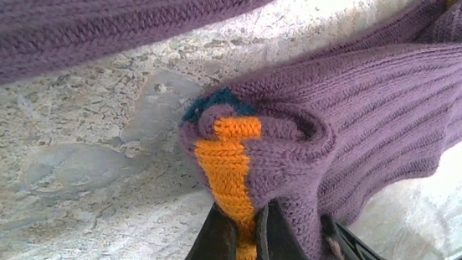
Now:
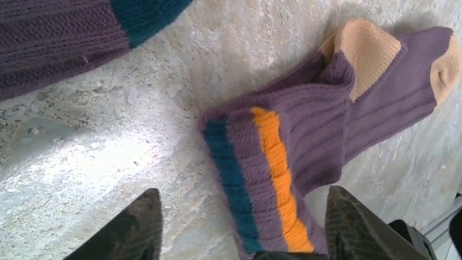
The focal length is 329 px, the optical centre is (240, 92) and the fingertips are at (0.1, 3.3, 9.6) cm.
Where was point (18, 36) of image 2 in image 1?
out of view
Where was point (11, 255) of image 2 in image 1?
[124, 226]
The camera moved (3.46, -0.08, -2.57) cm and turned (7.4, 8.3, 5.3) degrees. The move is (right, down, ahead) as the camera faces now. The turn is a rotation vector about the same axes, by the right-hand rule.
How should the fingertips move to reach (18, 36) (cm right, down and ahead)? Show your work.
Same point in image 1: out of view, so can't triangulate
Estimated depth: about 8.2 cm
Right of the camera = (x - centre x) * depth / focal length = (18 - 240) * 8.2 / 329 = -5.5 cm
Down from the camera = (y - centre y) * depth / focal length = (36 - 92) * 8.2 / 329 = -1.4 cm
Offset = (right, down, depth) - fingertips = (-5.5, -1.4, 8.2) - (0.1, 3.3, 9.6) = (-5.6, -4.7, -1.4) cm
Between the fingers? no
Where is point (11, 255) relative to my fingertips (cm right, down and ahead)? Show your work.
Same point in image 1: (124, 226)
Lens distortion: small
Without the rotation = (124, 226) rotated by (-7.4, -8.3, -5.3) degrees = (74, 304)
Parallax in x = 74 - 11 = 63 px
Pixels from centre = 74 - 240 = -166 px
Depth = (focal length * move right - pixels from centre * move ahead) / parallax = (329 * 3.46 - (-166) * (-2.57)) / 63 = (1138.34 - 426.62) / 63 = 711.72 / 63 = 11.3 cm
Right of the camera: about -8.0 cm
Down from the camera: about 5.7 cm
Offset = (right, down, depth) - fingertips = (-8.0, 5.7, 11.3) - (0.1, 3.3, 9.6) = (-8.1, 2.4, 1.7) cm
Between the fingers? no
